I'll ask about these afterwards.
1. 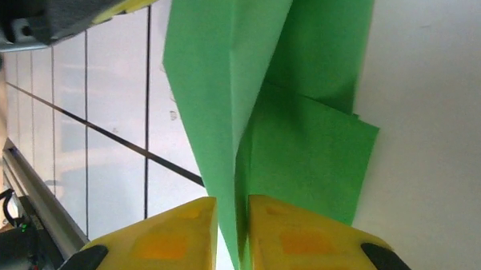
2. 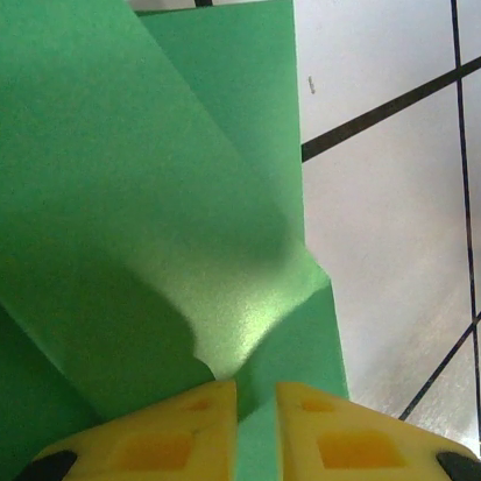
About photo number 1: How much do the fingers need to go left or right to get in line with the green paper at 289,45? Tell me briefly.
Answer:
Probably 19 mm right.
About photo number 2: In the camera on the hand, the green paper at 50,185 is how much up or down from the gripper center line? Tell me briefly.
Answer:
Just 51 mm up.
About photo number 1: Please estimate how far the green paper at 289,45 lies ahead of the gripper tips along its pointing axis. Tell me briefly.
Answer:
Around 32 mm forward.
